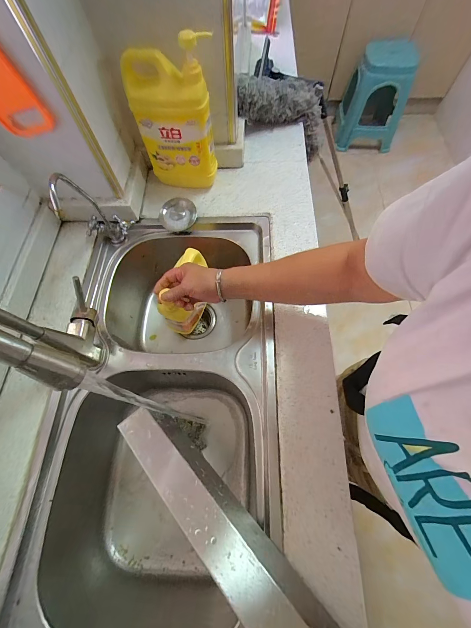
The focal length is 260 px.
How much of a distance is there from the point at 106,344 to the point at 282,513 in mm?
413

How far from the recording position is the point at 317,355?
0.460 meters

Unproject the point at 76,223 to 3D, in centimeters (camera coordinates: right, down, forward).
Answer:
(-37.1, -21.1, 61.0)

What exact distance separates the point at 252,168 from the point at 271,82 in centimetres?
23.9

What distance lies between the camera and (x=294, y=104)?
27.96 inches

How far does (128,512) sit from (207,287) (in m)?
0.518

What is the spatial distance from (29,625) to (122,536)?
18.7cm

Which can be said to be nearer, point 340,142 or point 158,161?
point 158,161

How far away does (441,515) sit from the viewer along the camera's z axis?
7.39 inches

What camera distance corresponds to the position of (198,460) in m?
0.418

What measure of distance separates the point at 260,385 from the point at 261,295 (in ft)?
0.525

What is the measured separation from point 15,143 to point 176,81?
297 millimetres

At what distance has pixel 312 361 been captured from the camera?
45.6 cm

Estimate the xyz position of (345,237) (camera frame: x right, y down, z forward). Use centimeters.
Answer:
(68.9, -47.6, 163.5)

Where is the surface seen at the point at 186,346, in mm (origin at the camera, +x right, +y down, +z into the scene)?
(-132, 89, 713)

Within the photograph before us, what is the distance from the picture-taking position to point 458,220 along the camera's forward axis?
18.0cm

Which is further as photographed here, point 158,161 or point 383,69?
point 383,69

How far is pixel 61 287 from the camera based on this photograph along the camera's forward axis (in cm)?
56.0

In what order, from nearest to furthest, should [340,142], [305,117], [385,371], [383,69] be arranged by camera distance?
[385,371] < [305,117] < [383,69] < [340,142]

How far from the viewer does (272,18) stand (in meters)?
1.127

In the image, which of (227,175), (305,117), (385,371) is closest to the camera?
(385,371)

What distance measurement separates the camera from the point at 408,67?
6.239ft

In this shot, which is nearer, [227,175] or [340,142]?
[227,175]
